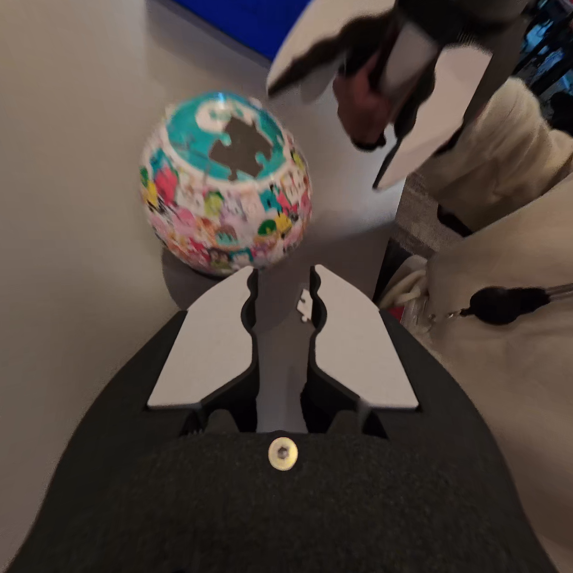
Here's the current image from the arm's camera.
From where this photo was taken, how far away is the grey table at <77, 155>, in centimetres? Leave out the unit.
23.4

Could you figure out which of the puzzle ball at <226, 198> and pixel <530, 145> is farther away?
pixel <530, 145>

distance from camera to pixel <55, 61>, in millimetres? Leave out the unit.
266

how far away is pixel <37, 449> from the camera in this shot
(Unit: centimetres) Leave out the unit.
15.2

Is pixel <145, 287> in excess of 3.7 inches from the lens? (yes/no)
yes

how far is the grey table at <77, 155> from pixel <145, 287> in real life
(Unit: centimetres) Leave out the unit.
15.4

